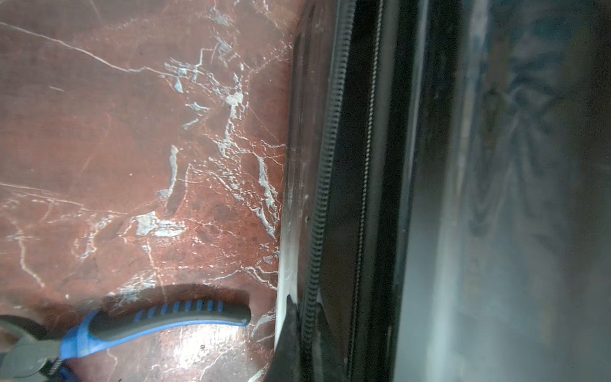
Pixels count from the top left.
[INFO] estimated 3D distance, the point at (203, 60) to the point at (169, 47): 23 mm
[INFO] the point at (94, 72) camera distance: 143 mm
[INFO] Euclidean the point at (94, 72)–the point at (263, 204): 142 mm
